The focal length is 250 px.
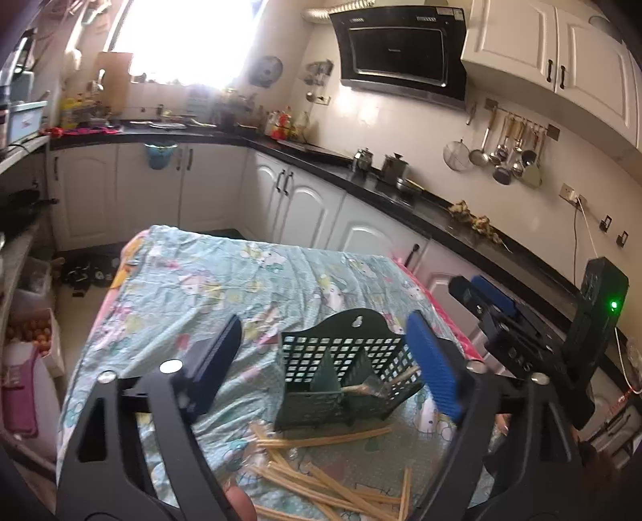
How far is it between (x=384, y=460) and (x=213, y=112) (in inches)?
81.98

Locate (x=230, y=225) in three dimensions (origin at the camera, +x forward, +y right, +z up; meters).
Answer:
(1.644, -0.629, 0.210)

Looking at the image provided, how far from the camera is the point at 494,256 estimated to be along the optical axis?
66.9 cm

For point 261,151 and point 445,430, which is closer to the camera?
point 445,430

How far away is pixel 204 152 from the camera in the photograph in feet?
4.002

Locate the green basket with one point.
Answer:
(344, 380)

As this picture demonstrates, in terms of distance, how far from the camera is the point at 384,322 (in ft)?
0.947

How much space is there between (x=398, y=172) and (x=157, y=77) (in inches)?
69.96

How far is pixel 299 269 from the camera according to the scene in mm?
594

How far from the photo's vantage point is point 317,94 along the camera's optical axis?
167.0 cm

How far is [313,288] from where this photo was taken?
0.541 metres

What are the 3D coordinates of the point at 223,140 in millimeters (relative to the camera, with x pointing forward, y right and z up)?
(1264, -569, 675)

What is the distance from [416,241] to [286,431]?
0.700 meters

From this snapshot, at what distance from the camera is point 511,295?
22.26 inches

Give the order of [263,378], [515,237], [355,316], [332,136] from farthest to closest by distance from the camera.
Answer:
[332,136]
[515,237]
[263,378]
[355,316]

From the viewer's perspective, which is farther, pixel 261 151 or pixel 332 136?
pixel 332 136

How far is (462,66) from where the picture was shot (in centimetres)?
78.0

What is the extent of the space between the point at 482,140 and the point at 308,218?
991 millimetres
